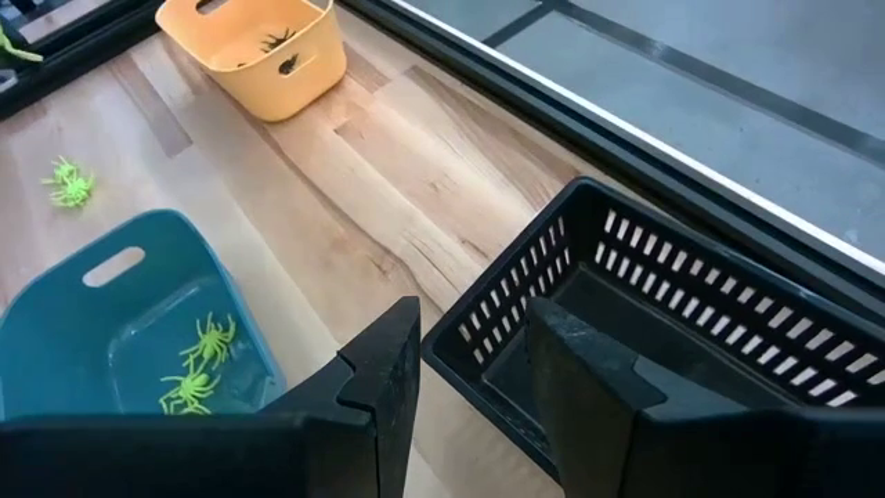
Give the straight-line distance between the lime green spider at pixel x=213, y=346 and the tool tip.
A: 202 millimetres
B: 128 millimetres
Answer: A
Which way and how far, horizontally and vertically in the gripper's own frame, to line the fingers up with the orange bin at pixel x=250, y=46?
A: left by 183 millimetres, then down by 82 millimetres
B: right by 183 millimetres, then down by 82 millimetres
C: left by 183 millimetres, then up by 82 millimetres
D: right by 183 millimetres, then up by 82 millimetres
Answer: C
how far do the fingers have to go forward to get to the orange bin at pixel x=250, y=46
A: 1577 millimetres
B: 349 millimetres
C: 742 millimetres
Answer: B
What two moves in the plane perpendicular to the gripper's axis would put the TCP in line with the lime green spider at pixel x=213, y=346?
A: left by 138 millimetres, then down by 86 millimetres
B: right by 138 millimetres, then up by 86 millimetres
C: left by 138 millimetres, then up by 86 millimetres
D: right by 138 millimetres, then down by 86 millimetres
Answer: A
